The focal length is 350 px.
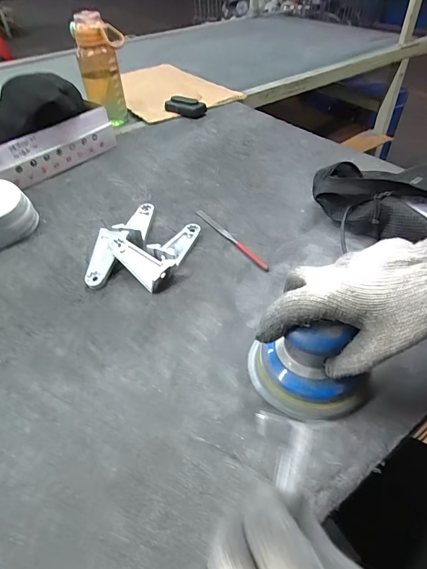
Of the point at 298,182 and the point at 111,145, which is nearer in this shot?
the point at 298,182

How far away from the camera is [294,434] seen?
0.325 meters

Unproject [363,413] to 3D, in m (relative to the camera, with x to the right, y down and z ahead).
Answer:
(0.143, 0.123, 0.337)

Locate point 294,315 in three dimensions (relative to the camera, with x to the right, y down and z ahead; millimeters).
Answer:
(67, 26, 293)

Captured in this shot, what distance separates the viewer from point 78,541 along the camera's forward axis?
0.270m

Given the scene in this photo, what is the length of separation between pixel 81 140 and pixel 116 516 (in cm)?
65.5

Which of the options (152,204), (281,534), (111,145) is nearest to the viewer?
(281,534)

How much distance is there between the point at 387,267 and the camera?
28.1 cm

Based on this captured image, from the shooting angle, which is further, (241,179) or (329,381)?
(241,179)

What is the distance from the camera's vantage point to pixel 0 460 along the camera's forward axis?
1.042ft

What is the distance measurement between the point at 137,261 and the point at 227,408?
9.08 inches

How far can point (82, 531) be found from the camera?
0.903 feet

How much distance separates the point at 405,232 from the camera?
49.0cm

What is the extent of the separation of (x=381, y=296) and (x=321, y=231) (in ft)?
0.969

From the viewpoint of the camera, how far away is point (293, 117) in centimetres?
145.1

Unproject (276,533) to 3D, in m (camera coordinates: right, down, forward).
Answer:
(0.035, 0.136, 0.193)

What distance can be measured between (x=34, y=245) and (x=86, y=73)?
52.6 centimetres

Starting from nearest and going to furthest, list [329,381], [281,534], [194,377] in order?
[281,534] → [329,381] → [194,377]

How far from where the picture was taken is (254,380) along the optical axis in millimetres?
368

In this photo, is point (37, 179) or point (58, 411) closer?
point (58, 411)

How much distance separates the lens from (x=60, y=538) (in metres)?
0.272

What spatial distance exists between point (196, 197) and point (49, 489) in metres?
0.474

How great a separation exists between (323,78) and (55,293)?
1.114 m
